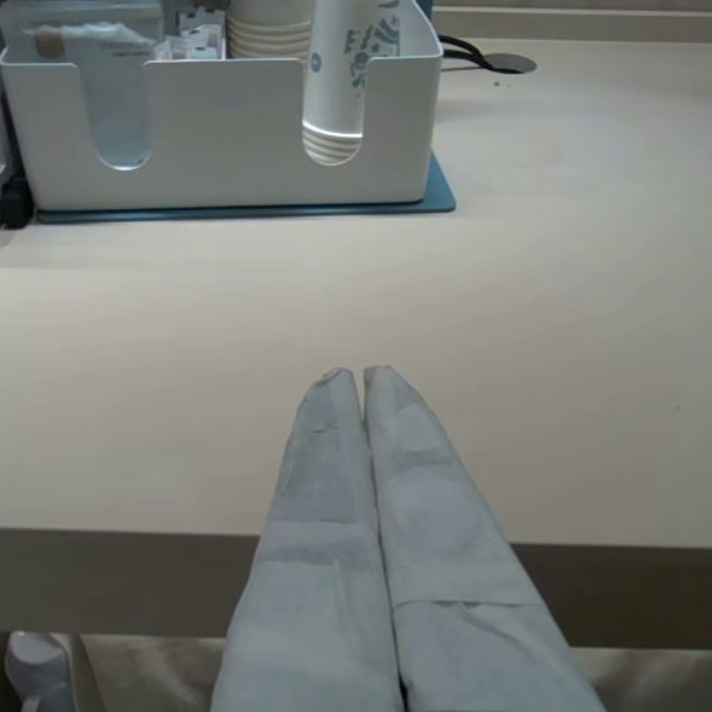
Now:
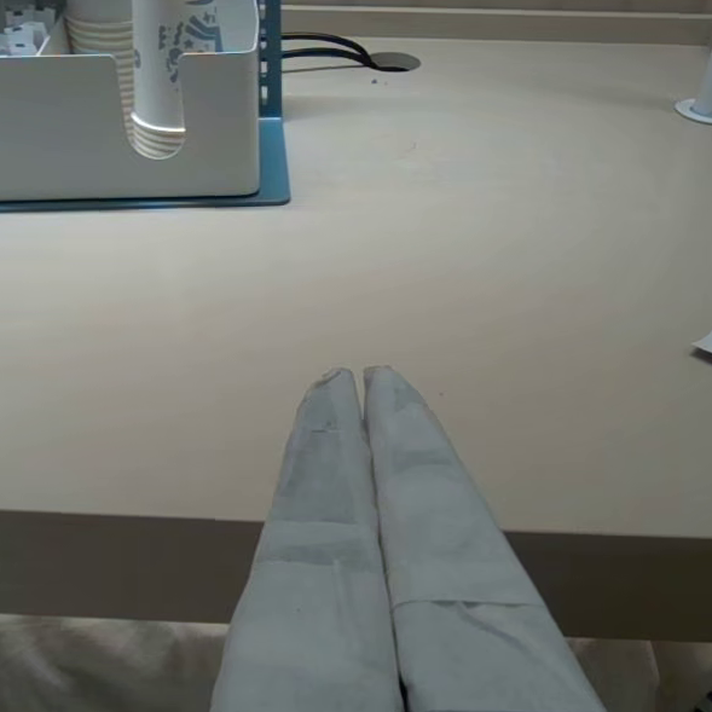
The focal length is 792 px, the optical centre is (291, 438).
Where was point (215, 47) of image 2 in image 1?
[397, 51]
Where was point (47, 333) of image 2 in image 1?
[253, 346]
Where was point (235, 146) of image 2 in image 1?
[407, 152]
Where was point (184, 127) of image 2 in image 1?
[361, 133]
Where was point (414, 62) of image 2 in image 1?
[528, 64]
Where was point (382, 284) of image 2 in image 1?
[577, 294]
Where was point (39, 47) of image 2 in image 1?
[218, 51]
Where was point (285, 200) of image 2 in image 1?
[450, 206]
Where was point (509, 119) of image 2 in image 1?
[645, 122]
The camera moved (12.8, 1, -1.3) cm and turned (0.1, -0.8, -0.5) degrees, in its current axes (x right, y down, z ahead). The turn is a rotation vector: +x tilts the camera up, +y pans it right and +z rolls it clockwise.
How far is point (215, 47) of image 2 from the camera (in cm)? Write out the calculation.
Same point in image 1: (397, 51)
Lens distortion: small
With the camera's turn undone = (397, 51) rotated by (-0.1, 0.8, 0.5) degrees = (412, 53)
Shift in x = 412 - 215 = 197 px
Pixels from centre = 412 - 291 = 121 px
Depth = (focal length · move right - pixels from centre · move ahead) / shift = (792 · 12.8 - 121 · (-1.3)) / 197 = (10137.6 - (-157.3)) / 197 = 10294.9 / 197 = 52.3 cm
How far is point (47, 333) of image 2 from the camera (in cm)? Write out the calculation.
Same point in image 1: (253, 346)
Lens distortion: small
With the camera's turn undone = (253, 346) rotated by (-0.1, 0.8, 0.5) degrees = (265, 347)
Shift in x = 265 - 47 = 218 px
Pixels from centre = 265 - 291 = -26 px
Depth = (focal length · move right - pixels from centre · move ahead) / shift = (792 · 12.8 - (-26) · (-1.3)) / 218 = (10137.6 - 33.8) / 218 = 10103.8 / 218 = 46.3 cm
